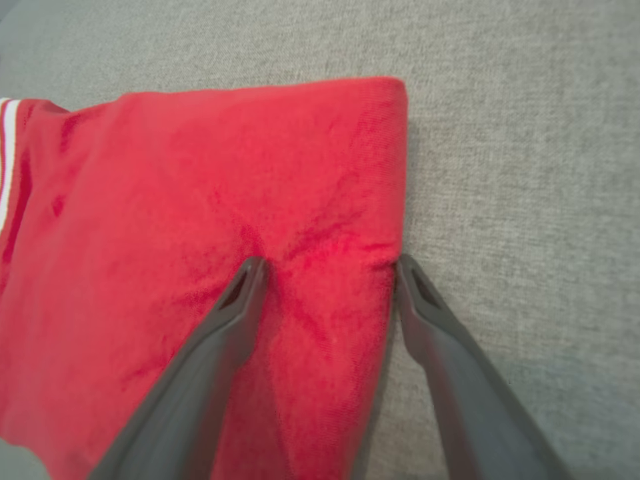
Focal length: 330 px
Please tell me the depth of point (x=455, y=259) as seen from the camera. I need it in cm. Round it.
9 centimeters

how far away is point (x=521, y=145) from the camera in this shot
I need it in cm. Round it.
9 centimeters

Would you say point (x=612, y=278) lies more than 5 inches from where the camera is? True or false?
false

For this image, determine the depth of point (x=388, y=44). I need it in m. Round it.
0.12 meters

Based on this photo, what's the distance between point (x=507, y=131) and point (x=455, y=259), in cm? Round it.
4 centimeters

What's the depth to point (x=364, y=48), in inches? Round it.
5 inches

